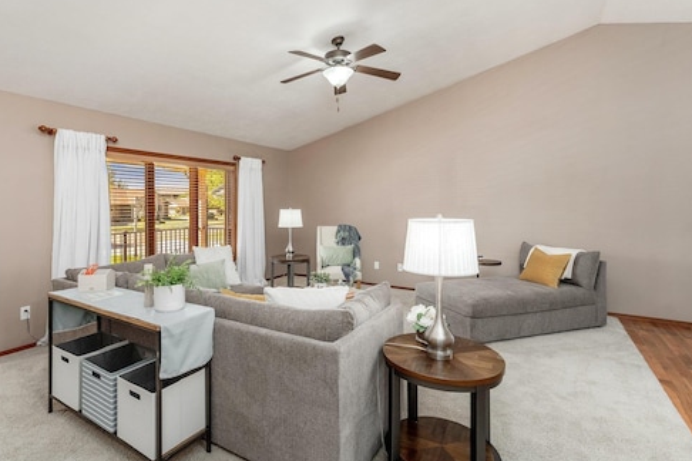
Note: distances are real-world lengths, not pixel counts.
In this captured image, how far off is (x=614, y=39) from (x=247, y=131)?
187 inches

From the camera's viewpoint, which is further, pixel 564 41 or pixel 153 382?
pixel 564 41

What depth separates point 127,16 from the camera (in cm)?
236

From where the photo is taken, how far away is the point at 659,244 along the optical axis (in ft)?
15.1

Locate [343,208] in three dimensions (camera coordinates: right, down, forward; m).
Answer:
(-0.09, -0.41, 6.48)

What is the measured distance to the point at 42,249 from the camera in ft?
10.7

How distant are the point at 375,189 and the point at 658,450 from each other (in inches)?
175

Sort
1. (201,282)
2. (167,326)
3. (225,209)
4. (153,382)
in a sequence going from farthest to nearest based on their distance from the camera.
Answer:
(225,209), (201,282), (153,382), (167,326)

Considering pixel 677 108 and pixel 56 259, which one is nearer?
pixel 56 259

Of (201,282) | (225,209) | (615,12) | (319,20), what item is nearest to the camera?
(319,20)

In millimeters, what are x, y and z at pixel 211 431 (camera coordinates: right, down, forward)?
(-778, 1134, 2079)

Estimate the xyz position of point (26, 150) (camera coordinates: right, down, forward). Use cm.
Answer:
(-302, -75, 306)

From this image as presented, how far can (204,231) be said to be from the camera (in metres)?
5.34

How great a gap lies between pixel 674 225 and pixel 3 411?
6.39m

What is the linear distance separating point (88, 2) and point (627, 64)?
5478 mm

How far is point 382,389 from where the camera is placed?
6.96ft

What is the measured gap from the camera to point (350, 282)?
486cm

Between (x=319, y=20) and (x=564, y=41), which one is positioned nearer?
(x=319, y=20)

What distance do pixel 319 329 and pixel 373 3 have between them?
8.59 feet

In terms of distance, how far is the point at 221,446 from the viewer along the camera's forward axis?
2.07 metres

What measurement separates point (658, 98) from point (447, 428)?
4477 millimetres

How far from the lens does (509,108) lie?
5.14 metres

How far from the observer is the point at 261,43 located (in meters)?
3.12
